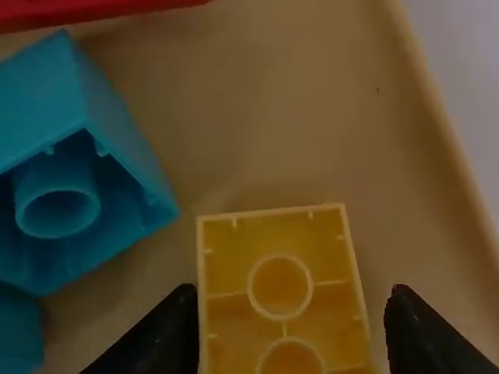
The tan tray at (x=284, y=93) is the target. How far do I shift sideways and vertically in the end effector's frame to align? 0.2 cm left, 4.1 cm up
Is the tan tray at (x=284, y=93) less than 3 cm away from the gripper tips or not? No
